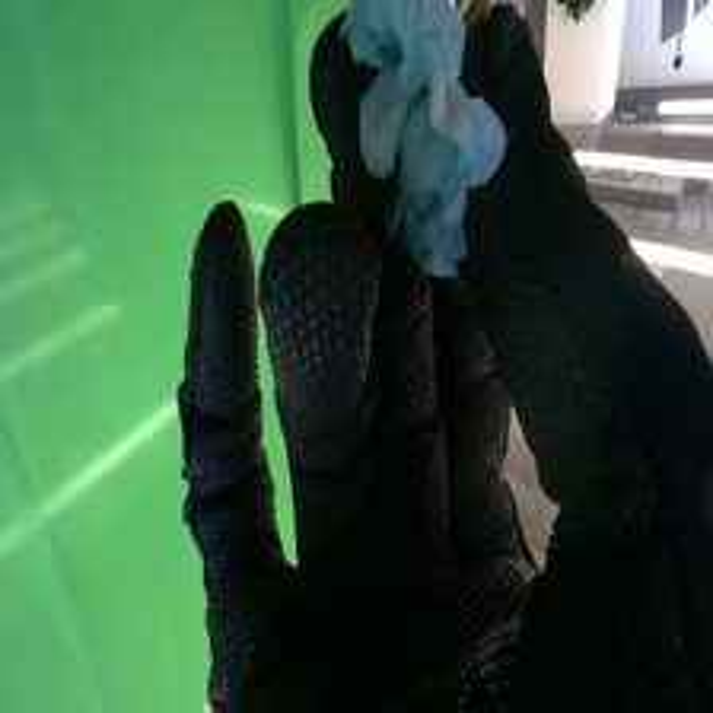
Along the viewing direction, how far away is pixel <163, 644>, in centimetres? 87.0 cm
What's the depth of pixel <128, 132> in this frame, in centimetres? 66.8 cm
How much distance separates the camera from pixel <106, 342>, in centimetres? 69.9 cm
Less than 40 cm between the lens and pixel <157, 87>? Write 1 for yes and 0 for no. 0
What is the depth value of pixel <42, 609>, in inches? 27.9 in
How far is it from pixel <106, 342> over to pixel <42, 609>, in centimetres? 32.7 cm
